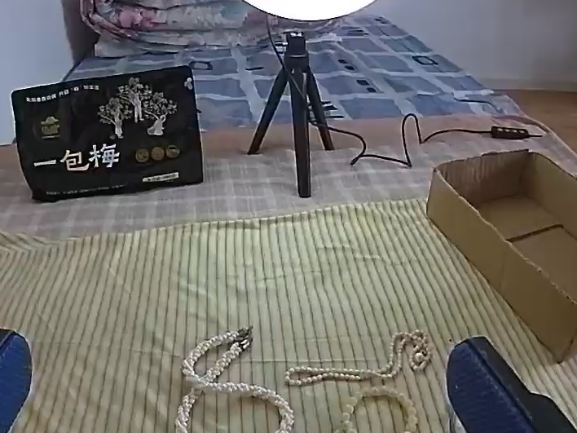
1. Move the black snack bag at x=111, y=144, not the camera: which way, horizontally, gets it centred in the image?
right
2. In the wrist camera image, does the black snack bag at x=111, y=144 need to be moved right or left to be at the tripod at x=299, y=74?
right
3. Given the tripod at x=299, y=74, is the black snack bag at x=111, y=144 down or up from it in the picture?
down
